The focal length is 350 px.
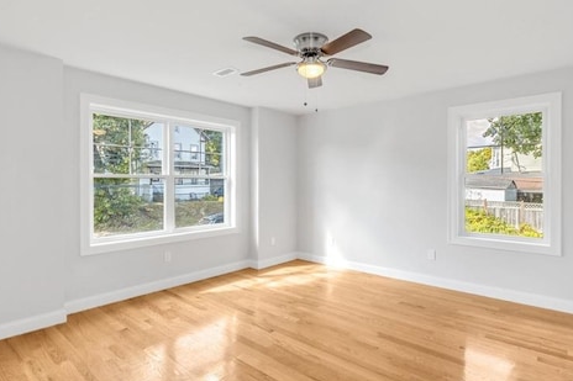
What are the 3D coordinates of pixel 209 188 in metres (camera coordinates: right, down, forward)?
(-1.11, -0.04, 5.10)

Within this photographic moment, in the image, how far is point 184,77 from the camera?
152 inches

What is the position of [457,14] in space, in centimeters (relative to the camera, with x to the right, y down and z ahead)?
(119, -122, 235)

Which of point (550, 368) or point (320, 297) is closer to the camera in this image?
point (550, 368)

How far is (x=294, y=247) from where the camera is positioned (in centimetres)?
606

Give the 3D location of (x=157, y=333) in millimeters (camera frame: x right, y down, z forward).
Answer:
(-1150, 1281, 3186)

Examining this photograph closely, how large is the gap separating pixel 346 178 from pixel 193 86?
258cm

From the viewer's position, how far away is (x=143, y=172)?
4327 mm

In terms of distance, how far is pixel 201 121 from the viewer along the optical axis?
480cm

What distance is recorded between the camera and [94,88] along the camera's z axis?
12.4ft

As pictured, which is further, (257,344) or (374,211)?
(374,211)

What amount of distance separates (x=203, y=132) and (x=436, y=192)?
3.27m

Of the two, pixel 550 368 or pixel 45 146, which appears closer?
pixel 550 368

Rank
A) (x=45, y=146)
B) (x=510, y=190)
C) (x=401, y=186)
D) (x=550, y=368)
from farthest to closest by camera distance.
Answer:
1. (x=401, y=186)
2. (x=510, y=190)
3. (x=45, y=146)
4. (x=550, y=368)

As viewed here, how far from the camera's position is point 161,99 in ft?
14.2

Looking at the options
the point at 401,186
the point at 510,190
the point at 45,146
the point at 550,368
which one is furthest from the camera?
the point at 401,186

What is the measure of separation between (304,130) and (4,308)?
443cm

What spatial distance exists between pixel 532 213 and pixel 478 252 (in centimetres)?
72

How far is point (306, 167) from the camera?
5.89 meters

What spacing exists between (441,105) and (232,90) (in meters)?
2.64

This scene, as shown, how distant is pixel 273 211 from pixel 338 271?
4.60ft

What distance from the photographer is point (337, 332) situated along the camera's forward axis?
125 inches

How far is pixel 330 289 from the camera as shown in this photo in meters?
4.40
